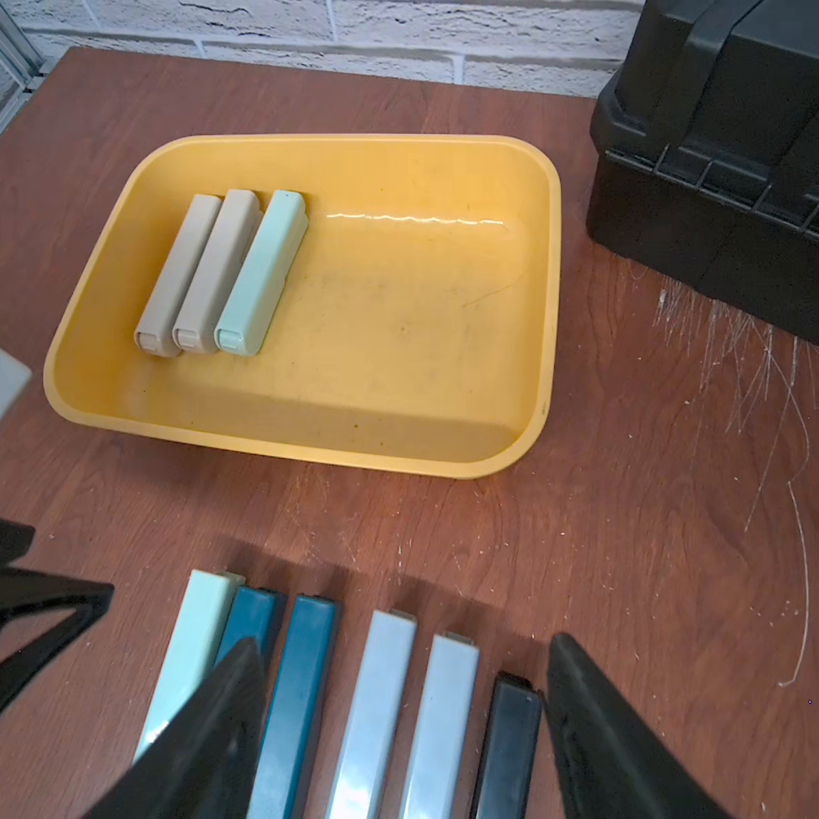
Q1. If the photo were rotated 360 degrees, which side would the teal bar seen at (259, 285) end up on, right or left? Format: JSON
A1. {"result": "left"}

Q2. If the teal bar were pushed sideways toward the image's middle, would it go right or left? Format: JSON
A2. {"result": "right"}

